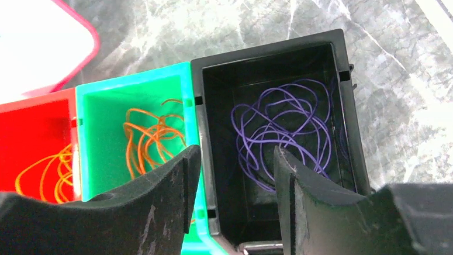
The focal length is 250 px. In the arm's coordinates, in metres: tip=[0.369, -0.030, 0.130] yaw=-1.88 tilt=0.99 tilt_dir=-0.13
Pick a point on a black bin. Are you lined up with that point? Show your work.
Black bin: at (232, 75)
Spot straight below the gripper: (271, 148)
Gap right in the image ≈ -0.028 m
Gap up in the image ≈ 0.067 m
Image right, in the arm's axes = (cos(yaw), sin(yaw)) = (cos(-1.88), sin(-1.88)) = (-0.304, -0.953)
Image up, in the arm's axes = (-sin(yaw), cos(yaw)) = (0.953, -0.304)
Move = gap right × image right + gap up × image up = -0.028 × (-0.304, -0.953) + 0.067 × (0.953, -0.304) = (0.072, 0.006) m
New position = tip + move = (0.369, -0.030) + (0.072, 0.006) = (0.441, -0.024) m
Length of the move = √(0.072² + 0.006²) = 0.072 m
Lined up (within 0.02 m)? 0.072 ≥ 0.02, so no
